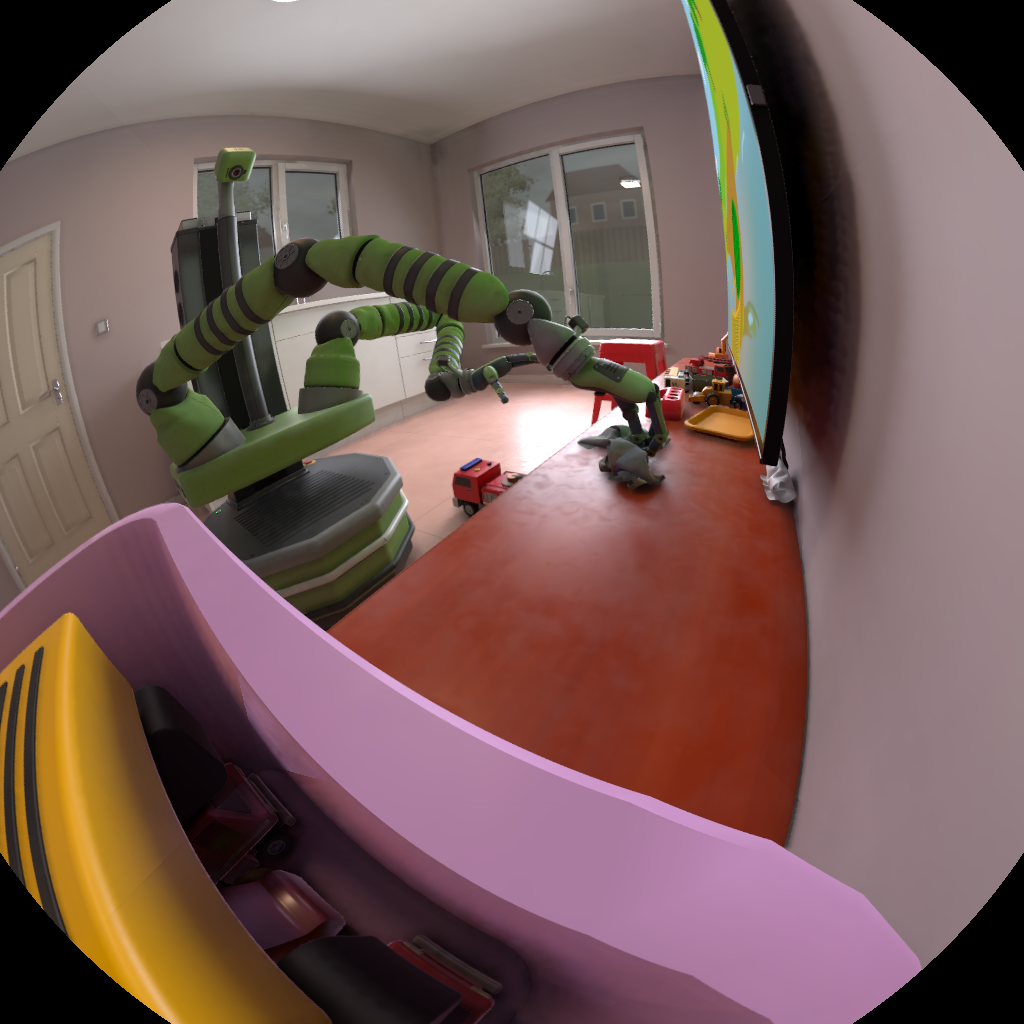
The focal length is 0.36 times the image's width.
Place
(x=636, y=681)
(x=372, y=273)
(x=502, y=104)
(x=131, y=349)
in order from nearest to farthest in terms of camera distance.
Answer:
(x=636, y=681), (x=372, y=273), (x=131, y=349), (x=502, y=104)

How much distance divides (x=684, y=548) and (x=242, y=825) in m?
0.394

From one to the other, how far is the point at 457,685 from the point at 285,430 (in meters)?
0.678

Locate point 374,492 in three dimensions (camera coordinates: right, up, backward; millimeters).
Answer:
(-317, 45, -814)

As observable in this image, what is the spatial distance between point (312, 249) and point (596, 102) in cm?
316.6

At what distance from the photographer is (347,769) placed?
33mm

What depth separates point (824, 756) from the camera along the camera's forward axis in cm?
11.5

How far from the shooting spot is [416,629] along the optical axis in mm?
278

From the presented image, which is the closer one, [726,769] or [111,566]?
[111,566]

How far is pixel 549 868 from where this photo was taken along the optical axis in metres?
0.023

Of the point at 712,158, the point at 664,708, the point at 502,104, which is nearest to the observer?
the point at 664,708

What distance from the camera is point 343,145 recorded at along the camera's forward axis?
67.40 inches

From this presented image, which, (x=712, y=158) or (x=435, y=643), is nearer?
(x=435, y=643)

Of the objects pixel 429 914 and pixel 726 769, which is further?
pixel 726 769

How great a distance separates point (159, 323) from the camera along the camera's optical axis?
4.137 ft

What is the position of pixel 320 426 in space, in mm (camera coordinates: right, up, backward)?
(-424, 189, -731)

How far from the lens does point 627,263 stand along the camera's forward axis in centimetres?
360.7

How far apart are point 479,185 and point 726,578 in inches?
150.73

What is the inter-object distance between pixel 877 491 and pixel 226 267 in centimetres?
112.5

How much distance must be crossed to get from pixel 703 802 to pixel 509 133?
12.779ft

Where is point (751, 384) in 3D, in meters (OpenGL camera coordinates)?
(0.307, 0.163, -0.387)

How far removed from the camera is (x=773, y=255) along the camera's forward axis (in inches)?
7.30

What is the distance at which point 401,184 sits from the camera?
2.317 metres
